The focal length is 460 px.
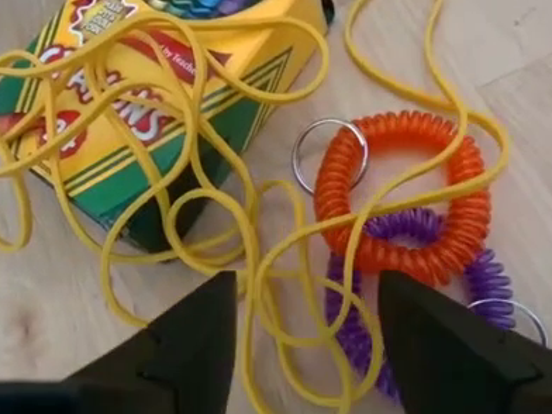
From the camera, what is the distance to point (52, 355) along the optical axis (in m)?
0.138

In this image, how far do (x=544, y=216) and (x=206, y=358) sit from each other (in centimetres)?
10.4

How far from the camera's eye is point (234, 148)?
0.470 ft

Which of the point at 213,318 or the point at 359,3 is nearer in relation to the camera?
the point at 213,318

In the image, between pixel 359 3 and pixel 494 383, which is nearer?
pixel 494 383

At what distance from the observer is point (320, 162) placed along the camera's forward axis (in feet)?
0.469

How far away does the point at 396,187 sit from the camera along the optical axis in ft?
0.439

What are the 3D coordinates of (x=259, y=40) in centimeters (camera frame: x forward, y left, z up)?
(13.3, 0.5, 4.9)

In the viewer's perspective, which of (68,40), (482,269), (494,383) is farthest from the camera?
(68,40)

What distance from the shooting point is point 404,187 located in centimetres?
13.4

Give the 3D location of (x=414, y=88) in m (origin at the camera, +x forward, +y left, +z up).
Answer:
(0.146, -0.044, 0.038)

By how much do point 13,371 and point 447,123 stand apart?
0.155 meters

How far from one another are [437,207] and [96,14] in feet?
0.404

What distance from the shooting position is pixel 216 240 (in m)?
0.130

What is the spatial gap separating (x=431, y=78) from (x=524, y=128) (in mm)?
32

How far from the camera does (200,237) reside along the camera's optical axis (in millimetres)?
142

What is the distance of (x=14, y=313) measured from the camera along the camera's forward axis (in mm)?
145

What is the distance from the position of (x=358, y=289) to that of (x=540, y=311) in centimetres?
4.8

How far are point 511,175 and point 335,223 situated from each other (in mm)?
54

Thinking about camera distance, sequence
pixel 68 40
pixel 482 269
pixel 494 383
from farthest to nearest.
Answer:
pixel 68 40
pixel 482 269
pixel 494 383

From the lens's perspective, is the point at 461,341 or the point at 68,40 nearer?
the point at 461,341

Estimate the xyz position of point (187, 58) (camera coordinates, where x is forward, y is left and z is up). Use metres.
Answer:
(0.132, 0.026, 0.043)

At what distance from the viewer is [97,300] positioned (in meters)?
0.141
